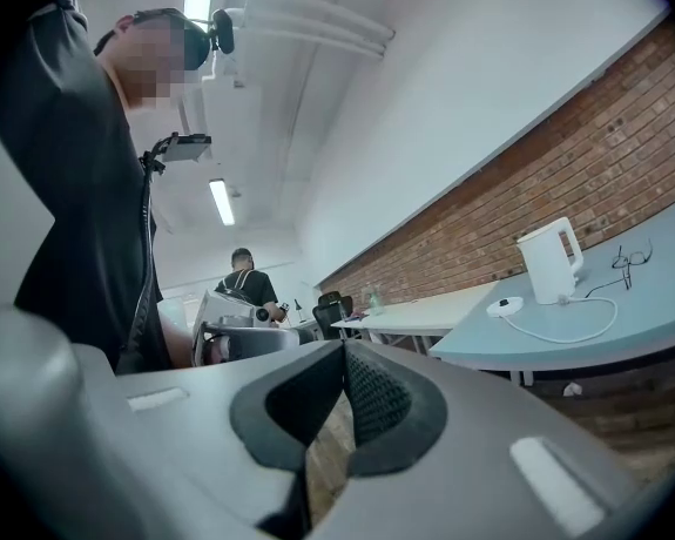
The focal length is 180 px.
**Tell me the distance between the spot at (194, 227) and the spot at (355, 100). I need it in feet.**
Approximately 12.8 ft

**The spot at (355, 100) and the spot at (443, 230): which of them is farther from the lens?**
The spot at (355, 100)

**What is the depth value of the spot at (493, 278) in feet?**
Approximately 2.9 ft

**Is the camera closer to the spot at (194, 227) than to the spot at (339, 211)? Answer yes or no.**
No

